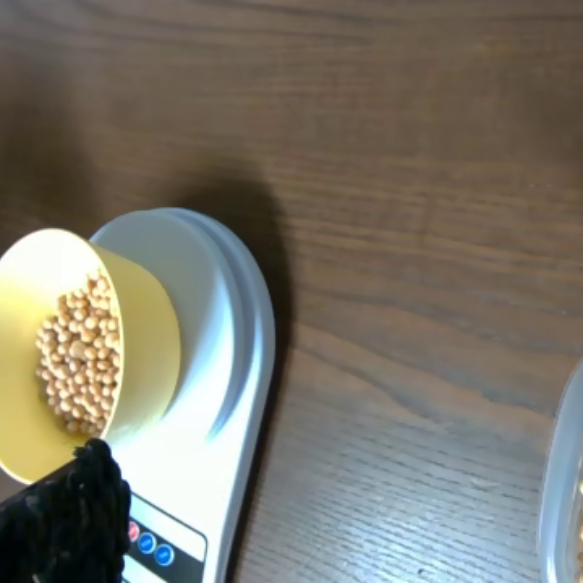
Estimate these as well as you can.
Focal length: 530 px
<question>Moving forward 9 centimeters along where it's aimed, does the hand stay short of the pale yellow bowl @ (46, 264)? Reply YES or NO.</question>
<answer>YES</answer>
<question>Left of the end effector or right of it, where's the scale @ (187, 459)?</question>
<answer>Left</answer>
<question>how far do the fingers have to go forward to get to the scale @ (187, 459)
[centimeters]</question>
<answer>Around 14.2 centimeters</answer>
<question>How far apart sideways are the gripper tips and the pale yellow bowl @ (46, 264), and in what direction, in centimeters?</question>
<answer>Left 16.7 centimeters</answer>
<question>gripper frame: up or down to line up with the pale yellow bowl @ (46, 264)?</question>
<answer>Down</answer>
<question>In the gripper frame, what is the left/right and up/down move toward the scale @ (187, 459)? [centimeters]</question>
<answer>Left 9.6 centimeters and down 12.6 centimeters</answer>
